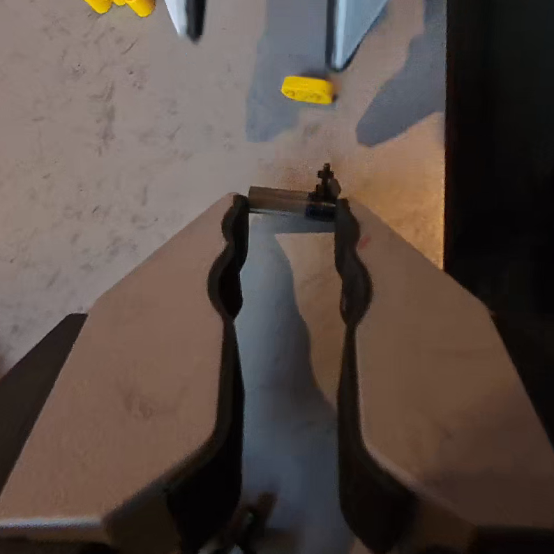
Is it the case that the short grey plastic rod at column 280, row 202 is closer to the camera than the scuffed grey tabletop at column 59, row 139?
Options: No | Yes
Yes
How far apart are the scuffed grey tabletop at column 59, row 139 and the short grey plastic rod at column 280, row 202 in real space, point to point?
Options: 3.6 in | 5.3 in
3.6 in
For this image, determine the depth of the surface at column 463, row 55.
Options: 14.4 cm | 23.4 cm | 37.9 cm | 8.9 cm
23.4 cm
